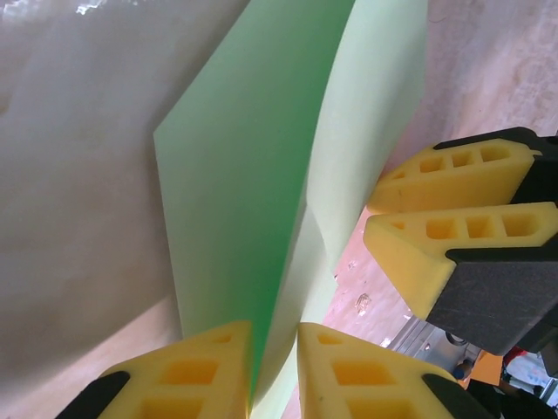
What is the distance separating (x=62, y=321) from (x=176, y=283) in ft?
0.091

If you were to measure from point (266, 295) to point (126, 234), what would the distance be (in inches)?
1.47

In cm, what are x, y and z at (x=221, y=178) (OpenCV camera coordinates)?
(-1.2, -0.8, 8.1)

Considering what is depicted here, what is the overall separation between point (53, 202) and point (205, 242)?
0.034 metres

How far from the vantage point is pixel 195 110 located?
78 millimetres

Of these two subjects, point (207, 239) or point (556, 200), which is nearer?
point (207, 239)

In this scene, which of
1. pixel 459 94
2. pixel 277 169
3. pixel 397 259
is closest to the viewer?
pixel 277 169

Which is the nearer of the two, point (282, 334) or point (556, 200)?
point (282, 334)

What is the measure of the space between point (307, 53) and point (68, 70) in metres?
0.049

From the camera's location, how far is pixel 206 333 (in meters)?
0.081

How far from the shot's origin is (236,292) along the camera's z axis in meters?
0.088

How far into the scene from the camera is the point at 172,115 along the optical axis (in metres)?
0.078

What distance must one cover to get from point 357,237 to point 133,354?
11.1 centimetres

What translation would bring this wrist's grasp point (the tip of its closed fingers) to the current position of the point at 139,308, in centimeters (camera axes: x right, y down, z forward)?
(-3.8, -0.7, 0.2)

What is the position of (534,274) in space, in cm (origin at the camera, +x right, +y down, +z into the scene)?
(7.0, 1.7, 9.1)

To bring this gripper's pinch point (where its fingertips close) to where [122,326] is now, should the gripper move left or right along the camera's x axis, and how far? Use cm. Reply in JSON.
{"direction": "left", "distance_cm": 4.2}

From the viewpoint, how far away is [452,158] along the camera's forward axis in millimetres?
137

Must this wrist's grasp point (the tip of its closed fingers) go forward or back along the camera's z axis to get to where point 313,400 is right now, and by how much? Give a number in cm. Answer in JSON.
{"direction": "back", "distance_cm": 2.9}

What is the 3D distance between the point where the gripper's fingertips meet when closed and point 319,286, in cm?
2.2

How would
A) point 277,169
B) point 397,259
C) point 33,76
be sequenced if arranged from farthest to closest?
point 397,259, point 277,169, point 33,76

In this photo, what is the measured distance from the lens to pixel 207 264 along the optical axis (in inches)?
3.44

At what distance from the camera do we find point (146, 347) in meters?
0.103

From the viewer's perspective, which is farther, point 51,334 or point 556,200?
point 556,200

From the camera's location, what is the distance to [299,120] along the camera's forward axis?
78mm

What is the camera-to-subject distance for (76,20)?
0.060m

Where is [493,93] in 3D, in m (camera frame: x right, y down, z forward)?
(0.148, -0.080, 0.229)
